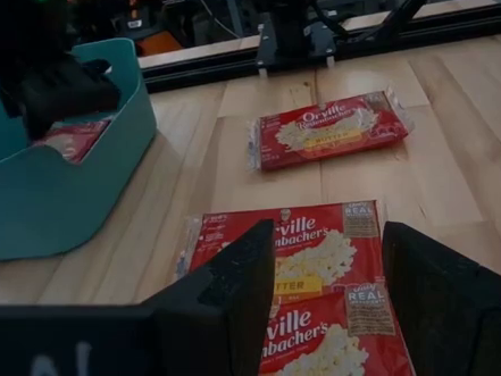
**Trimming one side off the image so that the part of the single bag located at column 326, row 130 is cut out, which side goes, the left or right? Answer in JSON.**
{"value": "right"}

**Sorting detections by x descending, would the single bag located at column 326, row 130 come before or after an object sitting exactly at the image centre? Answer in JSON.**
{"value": "before"}

